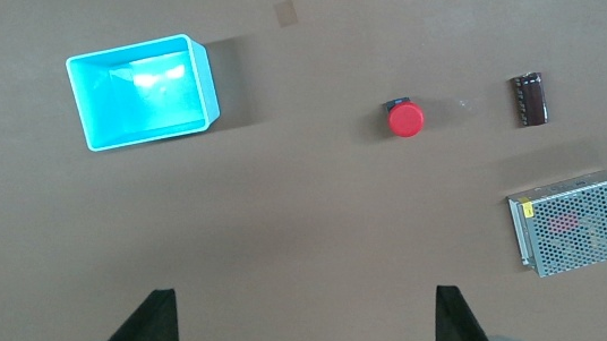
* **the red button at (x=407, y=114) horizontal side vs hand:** Right.
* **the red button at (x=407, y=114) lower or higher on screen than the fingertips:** Higher.
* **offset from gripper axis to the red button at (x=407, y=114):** Right 87 mm, up 53 mm.
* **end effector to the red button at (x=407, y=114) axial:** 322 mm.
